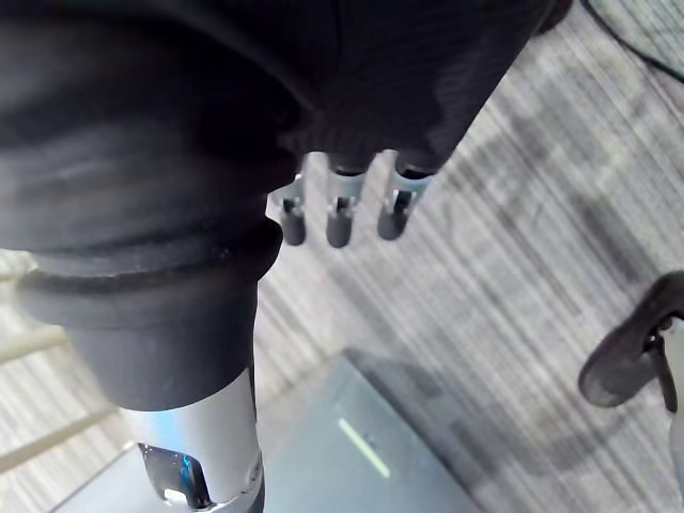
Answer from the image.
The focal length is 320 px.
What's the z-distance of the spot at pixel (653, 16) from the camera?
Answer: 0.324 m
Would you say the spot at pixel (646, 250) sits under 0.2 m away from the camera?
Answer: no
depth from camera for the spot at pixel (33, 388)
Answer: 1.135 m
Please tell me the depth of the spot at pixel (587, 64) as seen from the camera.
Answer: 0.358 m
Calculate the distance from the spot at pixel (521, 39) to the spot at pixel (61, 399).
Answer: 1.461 m
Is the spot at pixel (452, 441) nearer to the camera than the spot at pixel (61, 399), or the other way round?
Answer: the spot at pixel (452, 441)
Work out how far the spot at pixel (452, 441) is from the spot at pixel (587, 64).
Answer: 0.564 m
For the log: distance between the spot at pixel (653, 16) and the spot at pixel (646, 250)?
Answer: 0.256 m
